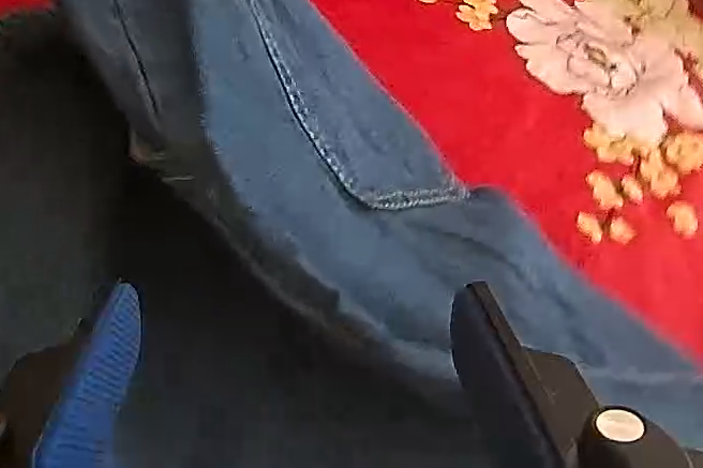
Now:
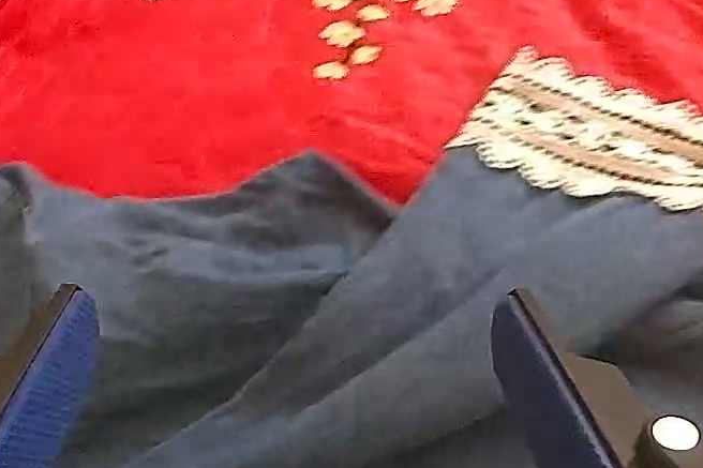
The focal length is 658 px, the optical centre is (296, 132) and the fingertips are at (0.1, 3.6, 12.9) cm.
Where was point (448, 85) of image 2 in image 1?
[681, 320]
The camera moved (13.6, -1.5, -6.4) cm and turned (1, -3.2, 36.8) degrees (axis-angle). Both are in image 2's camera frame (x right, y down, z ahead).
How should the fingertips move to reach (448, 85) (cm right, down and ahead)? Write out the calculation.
Same point in image 1: (681, 320)
Lens distortion: too large to triangulate
Estimated depth ≈ 31.3 cm
Right of the camera ≈ 7.4 cm
Down from the camera ≈ -2.3 cm
Offset = (right, down, depth) − fingertips = (7.4, -2.3, 31.3) − (0.1, 3.6, 12.9) = (7.3, -5.9, 18.4) cm
Between the fingers? no
